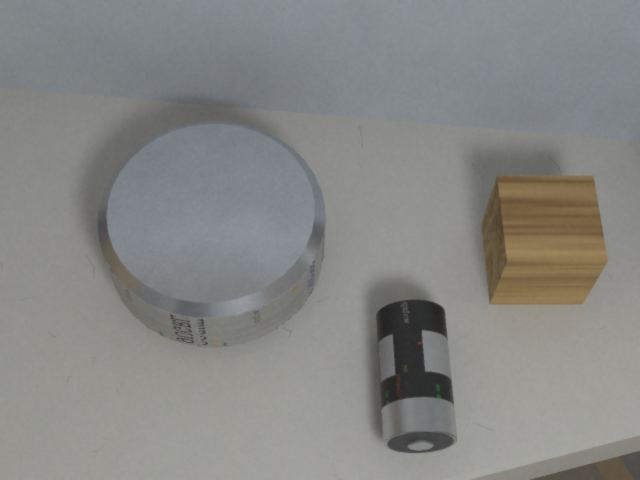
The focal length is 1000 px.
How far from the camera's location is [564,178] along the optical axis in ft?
1.239

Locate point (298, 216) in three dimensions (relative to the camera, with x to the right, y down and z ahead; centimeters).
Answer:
(-0.8, -0.9, 36.9)

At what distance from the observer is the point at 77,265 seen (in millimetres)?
396

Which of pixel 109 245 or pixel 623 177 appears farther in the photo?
pixel 623 177

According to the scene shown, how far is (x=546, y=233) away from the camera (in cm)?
36.6

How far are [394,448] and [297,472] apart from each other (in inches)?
1.41

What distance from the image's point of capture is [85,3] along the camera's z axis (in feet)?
1.263

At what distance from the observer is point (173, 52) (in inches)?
16.00

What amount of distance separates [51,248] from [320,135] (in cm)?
12.2

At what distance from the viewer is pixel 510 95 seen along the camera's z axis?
0.412 meters

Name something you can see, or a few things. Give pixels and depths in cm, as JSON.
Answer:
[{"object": "block", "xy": [543, 240], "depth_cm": 36.4}, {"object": "can", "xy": [213, 233], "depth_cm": 36.5}]

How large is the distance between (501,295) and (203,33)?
15.6cm

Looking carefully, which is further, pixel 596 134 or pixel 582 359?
pixel 596 134

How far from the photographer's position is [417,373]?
13.77 inches

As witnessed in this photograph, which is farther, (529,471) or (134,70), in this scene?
(134,70)

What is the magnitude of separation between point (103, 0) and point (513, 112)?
174 millimetres

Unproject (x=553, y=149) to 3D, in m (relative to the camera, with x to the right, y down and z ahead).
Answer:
(0.100, -0.039, 0.428)

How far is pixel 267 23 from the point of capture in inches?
15.20
